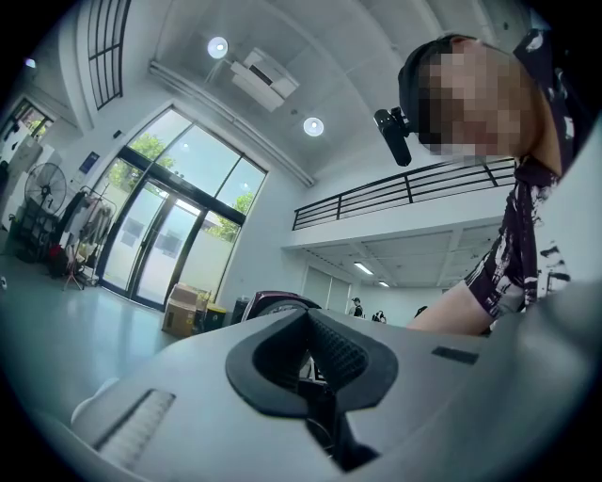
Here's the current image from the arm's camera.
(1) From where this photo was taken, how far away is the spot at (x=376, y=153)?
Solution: ~3.07 m
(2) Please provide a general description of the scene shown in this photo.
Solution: The photo shows a bright, high-ceilinged indoor space with white walls, tall glazed doors and a railed upper level, seen through a wide-angle lens. A gripper fills the foreground, and a person with a pixelated face, wearing a cap and a dark patterned top, leans in from the right. Clothes on a rack and a large fan stand on the left.
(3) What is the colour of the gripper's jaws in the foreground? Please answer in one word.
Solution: Black
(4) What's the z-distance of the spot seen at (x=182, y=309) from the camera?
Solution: ~1.71 m
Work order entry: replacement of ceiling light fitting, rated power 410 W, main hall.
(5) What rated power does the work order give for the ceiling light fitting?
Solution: The work order gives a rated power of 410 W.
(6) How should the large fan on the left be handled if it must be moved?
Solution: It should be switched off and unplugged first, then moved by its frame or stand while keeping fingers clear of the blades.
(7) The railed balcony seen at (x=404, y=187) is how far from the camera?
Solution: ~2.22 m
